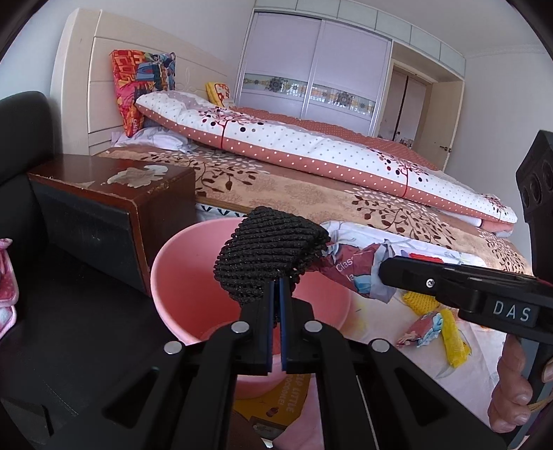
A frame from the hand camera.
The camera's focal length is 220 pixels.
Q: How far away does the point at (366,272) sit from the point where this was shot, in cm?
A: 14.1 centimetres or so.
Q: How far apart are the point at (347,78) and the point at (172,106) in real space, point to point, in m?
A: 2.317 metres
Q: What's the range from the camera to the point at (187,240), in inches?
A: Its depth is about 10.6 inches.
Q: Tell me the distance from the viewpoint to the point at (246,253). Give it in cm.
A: 14.7 centimetres.
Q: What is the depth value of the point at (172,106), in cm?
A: That's 58.6 centimetres.
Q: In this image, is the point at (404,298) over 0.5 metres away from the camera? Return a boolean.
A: false
